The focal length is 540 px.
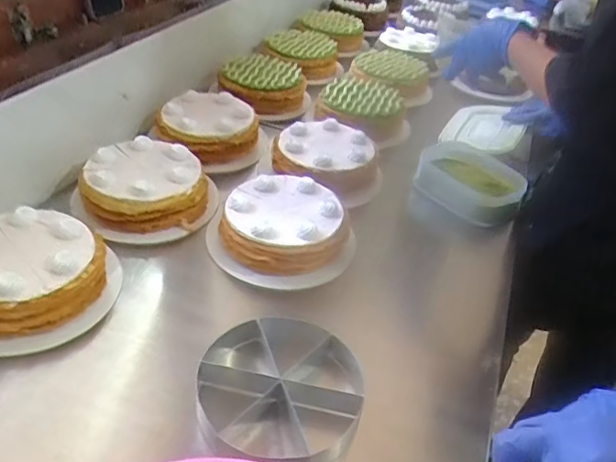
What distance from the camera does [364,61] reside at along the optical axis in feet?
3.87

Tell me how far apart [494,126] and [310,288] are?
623mm

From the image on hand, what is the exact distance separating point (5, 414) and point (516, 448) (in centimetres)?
46.6

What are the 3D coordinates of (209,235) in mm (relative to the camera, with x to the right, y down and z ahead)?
(-139, 6, 759)

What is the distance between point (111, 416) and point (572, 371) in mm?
775

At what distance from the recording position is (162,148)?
2.680 ft

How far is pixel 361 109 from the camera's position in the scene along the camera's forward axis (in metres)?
1.01

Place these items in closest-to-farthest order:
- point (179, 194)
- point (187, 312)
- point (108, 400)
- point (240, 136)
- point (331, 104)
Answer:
point (108, 400) → point (187, 312) → point (179, 194) → point (240, 136) → point (331, 104)

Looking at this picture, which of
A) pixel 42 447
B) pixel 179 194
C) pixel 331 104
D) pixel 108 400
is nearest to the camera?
pixel 42 447

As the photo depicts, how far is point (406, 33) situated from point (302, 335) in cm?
100.0

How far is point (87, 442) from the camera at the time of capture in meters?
0.51

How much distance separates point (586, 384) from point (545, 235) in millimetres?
375

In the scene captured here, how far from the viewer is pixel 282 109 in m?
1.07

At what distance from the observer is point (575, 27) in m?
1.69

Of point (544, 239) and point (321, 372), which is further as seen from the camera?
point (544, 239)

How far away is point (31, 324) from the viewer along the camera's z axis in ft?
1.90

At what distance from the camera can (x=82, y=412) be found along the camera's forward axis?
53.0 centimetres

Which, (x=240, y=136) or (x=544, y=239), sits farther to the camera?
(x=240, y=136)

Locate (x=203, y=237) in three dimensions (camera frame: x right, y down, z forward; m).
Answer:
(-0.149, 0.010, 0.768)

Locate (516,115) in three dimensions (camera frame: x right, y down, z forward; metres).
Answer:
(0.390, -0.215, 1.011)

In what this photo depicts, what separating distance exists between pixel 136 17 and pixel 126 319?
0.53 meters

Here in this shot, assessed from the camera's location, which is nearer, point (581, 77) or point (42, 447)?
point (42, 447)

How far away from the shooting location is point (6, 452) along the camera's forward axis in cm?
49.3
